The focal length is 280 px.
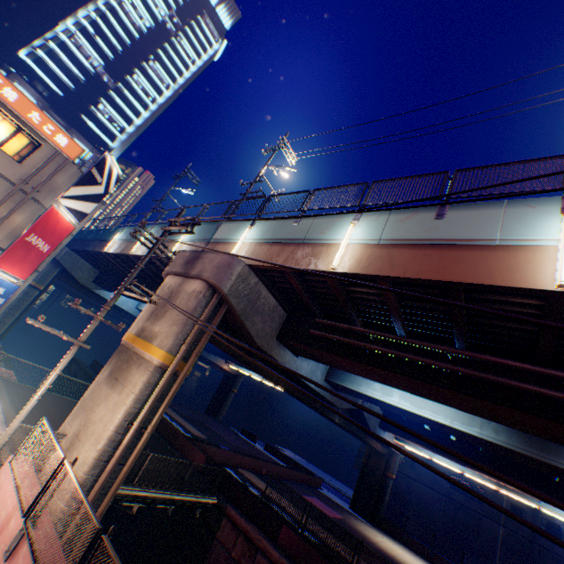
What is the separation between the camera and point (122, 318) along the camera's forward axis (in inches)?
1909

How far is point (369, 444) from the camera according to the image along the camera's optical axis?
87.6 feet

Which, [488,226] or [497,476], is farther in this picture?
[488,226]

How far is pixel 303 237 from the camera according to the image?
1035cm

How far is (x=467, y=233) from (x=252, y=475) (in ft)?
76.4

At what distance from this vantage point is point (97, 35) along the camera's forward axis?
130 feet

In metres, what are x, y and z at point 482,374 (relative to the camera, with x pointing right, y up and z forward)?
(5.54, -2.57, 7.88)

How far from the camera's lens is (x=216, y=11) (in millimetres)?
52665

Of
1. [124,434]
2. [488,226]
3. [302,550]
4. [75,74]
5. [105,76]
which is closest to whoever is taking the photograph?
[488,226]

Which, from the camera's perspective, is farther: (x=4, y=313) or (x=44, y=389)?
(x=4, y=313)

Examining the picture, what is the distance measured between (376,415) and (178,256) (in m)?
12.0

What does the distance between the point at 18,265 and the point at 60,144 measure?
284 inches

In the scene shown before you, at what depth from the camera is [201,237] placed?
14676 millimetres

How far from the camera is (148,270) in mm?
20249

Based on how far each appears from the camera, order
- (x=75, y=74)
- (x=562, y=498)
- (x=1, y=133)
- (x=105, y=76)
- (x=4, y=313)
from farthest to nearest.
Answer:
(x=105, y=76) > (x=75, y=74) > (x=4, y=313) > (x=562, y=498) > (x=1, y=133)

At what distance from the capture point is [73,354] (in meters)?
8.94

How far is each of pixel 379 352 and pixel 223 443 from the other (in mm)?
24575

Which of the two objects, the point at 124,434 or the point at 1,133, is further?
the point at 1,133

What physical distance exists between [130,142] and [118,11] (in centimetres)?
1792

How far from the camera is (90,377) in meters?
28.5

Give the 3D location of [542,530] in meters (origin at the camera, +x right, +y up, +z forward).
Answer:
(1.54, -1.47, 1.69)

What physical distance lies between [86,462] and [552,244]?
43.0 feet

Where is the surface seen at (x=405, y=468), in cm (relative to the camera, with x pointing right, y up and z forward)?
(1648, -2495, 3822)
